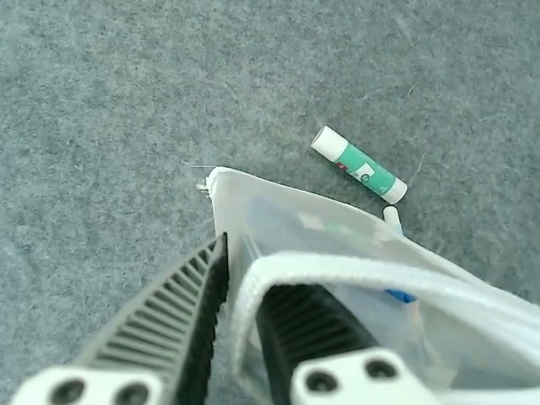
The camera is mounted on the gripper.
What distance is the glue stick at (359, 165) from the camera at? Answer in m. 0.272 m from the camera.
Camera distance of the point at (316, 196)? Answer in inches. 10.5 in from the camera.
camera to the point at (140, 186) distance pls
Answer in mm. That's 261 mm.
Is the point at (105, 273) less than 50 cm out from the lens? Yes
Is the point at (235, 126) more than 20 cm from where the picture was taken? Yes
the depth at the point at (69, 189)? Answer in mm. Approximately 255 mm.
